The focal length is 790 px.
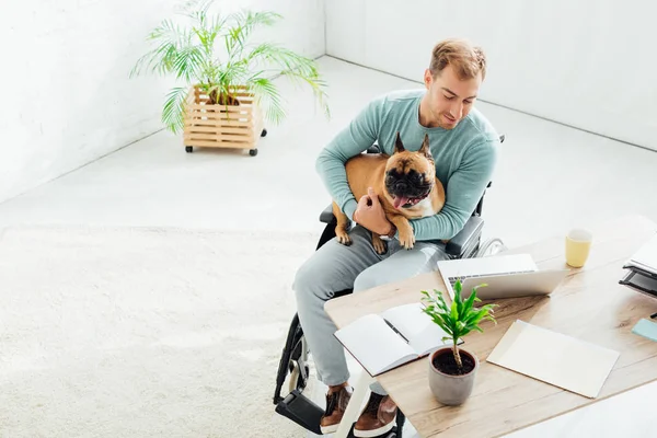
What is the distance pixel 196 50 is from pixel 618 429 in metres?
2.65

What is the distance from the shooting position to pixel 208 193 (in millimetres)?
3783

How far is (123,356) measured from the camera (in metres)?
2.75

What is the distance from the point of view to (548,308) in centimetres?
192

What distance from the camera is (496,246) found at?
2.73 m

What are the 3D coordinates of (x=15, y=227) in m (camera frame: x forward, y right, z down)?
(3.49, -1.38, 0.04)

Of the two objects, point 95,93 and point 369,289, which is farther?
point 95,93

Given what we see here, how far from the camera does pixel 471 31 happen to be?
4.57 meters

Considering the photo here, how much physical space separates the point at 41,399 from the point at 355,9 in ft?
11.3

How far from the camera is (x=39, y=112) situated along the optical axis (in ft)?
12.3

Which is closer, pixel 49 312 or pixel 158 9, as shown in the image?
pixel 49 312

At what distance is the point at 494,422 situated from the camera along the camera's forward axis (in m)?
1.59

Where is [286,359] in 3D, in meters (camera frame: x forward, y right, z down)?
(2.38, -0.13, 0.42)

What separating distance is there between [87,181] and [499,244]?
2.16 metres

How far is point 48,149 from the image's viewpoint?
3867 mm

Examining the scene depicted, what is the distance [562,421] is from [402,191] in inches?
36.8

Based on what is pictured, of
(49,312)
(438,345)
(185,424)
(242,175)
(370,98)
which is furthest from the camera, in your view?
(370,98)

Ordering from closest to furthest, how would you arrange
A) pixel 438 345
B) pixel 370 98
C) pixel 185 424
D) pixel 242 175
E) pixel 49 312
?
1. pixel 438 345
2. pixel 185 424
3. pixel 49 312
4. pixel 242 175
5. pixel 370 98

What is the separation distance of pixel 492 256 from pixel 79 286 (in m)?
1.76

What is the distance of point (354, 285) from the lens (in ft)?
7.47

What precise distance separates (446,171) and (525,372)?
2.59 ft

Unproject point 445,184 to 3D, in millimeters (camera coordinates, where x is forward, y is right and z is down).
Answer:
(2359, 346, -102)

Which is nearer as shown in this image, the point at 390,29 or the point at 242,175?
the point at 242,175
